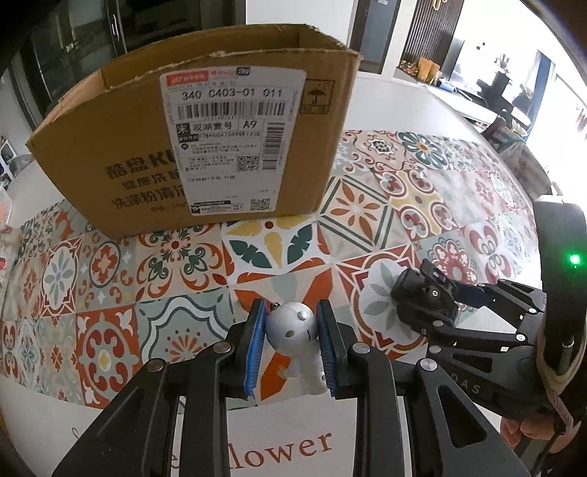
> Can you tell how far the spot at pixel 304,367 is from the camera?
101 millimeters
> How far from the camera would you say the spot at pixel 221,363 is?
68 millimeters
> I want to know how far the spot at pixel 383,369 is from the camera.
61 millimeters
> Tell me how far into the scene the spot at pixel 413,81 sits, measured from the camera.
1546 millimeters
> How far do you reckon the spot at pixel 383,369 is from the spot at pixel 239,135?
137 millimeters
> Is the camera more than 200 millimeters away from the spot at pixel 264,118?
no
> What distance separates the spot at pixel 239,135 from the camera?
121 millimeters
